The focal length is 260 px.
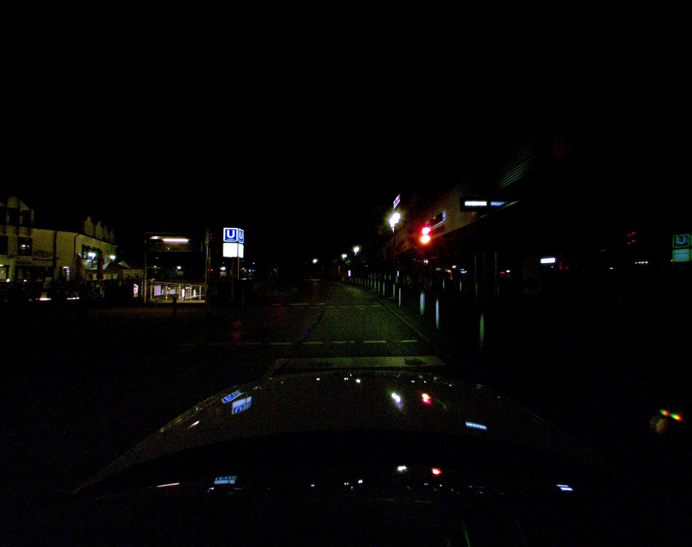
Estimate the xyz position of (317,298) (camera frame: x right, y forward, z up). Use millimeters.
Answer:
(-2036, 15821, -1592)

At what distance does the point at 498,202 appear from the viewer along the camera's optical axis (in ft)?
24.8

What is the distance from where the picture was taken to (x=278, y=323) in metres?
8.05

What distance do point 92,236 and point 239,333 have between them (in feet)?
155

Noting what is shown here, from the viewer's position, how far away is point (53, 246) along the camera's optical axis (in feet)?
103

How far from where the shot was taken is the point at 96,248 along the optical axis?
4024 cm

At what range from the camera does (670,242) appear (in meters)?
5.35

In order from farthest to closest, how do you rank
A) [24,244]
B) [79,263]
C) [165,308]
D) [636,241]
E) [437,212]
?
[24,244] → [79,263] → [437,212] → [165,308] → [636,241]

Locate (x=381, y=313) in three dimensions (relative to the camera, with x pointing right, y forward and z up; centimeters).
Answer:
(112, 960, -152)

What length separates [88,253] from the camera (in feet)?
123

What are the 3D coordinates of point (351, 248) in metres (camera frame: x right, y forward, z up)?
(0.22, 57.35, 5.19)

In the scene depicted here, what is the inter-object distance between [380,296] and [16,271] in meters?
41.3

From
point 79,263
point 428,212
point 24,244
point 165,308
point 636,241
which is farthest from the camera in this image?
point 24,244

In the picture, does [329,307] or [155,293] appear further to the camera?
[155,293]

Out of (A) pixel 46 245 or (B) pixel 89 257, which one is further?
(B) pixel 89 257

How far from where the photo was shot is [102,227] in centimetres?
4582

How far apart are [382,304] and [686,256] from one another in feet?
28.9

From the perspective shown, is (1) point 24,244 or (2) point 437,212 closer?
(2) point 437,212

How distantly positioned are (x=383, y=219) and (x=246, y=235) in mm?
20024

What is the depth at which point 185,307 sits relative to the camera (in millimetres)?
11623

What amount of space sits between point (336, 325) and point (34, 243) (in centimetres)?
4311

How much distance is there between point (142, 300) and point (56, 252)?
3125 centimetres

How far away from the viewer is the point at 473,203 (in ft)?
26.6
